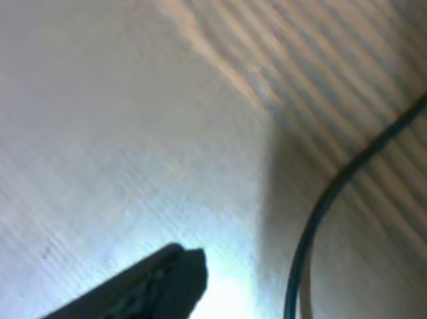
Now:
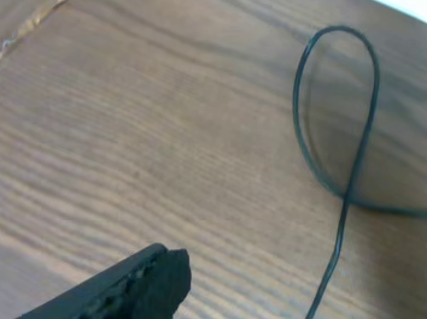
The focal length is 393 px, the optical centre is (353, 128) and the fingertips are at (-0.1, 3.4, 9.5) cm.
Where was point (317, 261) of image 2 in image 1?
out of view
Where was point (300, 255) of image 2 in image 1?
out of view
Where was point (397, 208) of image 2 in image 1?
out of view
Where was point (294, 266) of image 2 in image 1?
[416, 29]
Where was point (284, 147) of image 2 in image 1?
out of view
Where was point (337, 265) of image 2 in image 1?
out of view
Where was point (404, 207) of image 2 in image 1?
out of view
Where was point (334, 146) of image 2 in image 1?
out of view
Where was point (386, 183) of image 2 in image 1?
out of view
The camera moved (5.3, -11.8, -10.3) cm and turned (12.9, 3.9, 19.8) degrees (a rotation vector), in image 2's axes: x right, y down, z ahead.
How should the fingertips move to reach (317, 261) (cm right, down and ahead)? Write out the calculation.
Same point in image 1: out of view, so can't triangulate
Depth by eye ≈ 30.7 cm
Right of the camera = (x − centre x) × depth / focal length = (317 − 353) × 30.7 / 393 = -2.8 cm
Down from the camera = (y − centre y) × depth / focal length = (261 − 128) × 30.7 / 393 = 10.4 cm
From the fingertips = (right, down, depth) − fingertips = (-2.8, 10.4, 30.7) − (-0.1, 3.4, 9.5) = (-2.7, 7.0, 21.2) cm
Between the fingers? no
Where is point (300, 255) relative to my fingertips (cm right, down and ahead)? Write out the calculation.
Same point in image 1: out of view, so can't triangulate
Depth by eye ≈ 30.8 cm
Right of the camera = (x − centre x) × depth / focal length = (300 − 353) × 30.8 / 393 = -4.2 cm
Down from the camera = (y − centre y) × depth / focal length = (255 − 128) × 30.8 / 393 = 10.0 cm
From the fingertips = (right, down, depth) − fingertips = (-4.2, 10.0, 30.8) − (-0.1, 3.4, 9.5) = (-4.1, 6.6, 21.3) cm
Between the fingers? no
